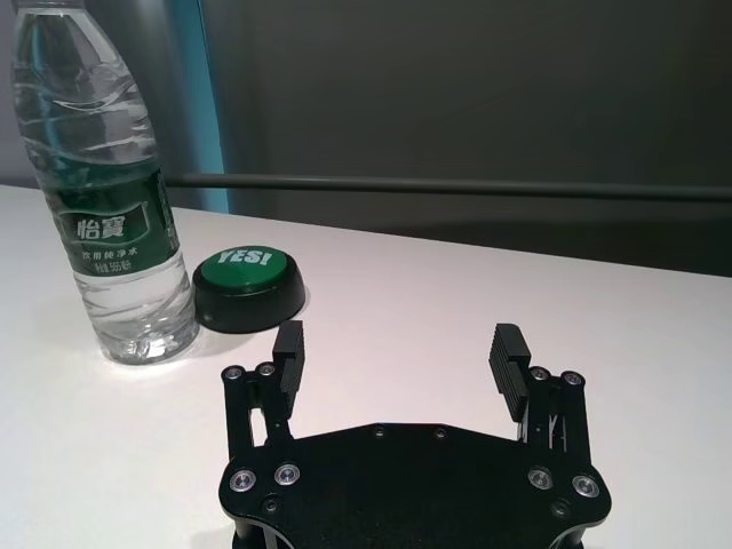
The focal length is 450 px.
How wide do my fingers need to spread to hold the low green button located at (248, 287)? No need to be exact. 8 cm.
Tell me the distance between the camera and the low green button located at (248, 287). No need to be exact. 32 cm.
